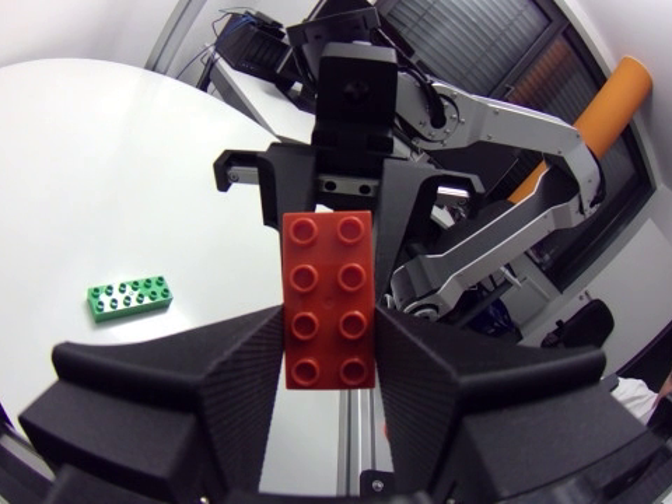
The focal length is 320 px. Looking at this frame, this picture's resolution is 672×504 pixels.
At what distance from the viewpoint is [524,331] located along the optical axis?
2.963 m

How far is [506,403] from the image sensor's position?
0.040 metres

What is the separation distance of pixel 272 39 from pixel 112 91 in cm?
78.1

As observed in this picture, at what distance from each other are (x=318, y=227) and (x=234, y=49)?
1.265 m

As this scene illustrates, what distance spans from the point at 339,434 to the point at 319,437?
0.095 feet

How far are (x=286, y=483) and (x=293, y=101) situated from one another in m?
1.347

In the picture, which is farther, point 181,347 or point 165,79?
point 165,79

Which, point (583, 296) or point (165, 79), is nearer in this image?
point (165, 79)

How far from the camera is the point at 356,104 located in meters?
0.165

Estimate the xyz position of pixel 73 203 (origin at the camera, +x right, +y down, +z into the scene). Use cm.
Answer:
(-33.8, -5.5, 30.3)

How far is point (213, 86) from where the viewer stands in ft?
4.117

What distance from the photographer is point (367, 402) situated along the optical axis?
364mm

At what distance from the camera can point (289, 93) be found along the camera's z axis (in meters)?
1.313

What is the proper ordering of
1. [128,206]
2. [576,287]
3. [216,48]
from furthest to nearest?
[576,287]
[216,48]
[128,206]

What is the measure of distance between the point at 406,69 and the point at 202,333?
0.857ft

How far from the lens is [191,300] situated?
353mm

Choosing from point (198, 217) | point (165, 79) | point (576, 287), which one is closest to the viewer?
point (198, 217)

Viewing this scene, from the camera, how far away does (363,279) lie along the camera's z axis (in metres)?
0.108

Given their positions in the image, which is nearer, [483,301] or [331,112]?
[331,112]

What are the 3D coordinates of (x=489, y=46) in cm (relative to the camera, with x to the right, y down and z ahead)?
(137.4, -176.1, 212.7)

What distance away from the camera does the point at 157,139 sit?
0.502 m

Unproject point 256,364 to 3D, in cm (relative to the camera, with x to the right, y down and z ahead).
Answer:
(-2.0, 2.9, 7.5)

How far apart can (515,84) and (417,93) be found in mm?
2879
